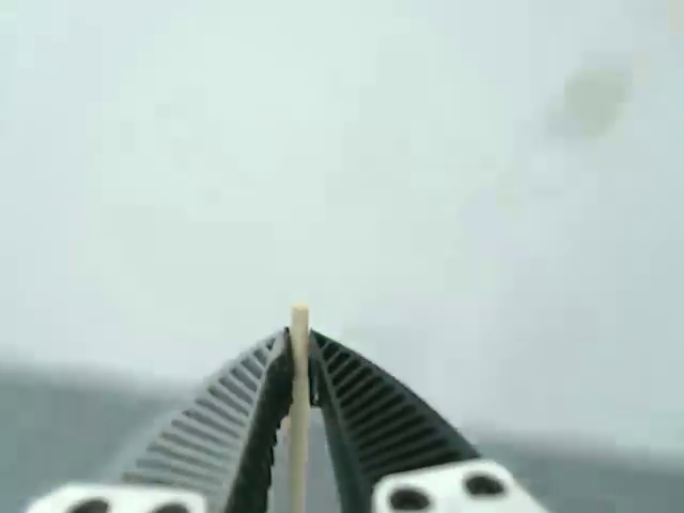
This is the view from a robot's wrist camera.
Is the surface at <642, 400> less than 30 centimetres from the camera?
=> No.
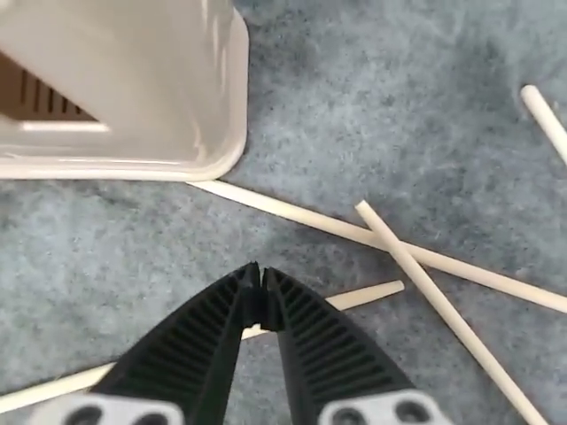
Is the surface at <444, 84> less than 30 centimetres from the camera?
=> Yes.
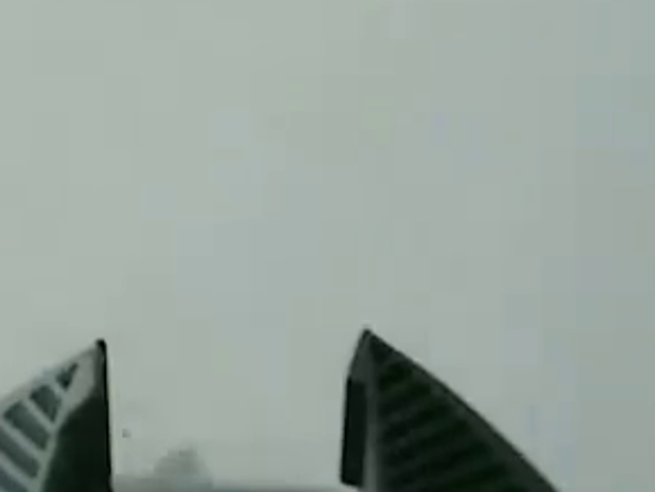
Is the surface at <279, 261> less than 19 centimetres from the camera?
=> No.
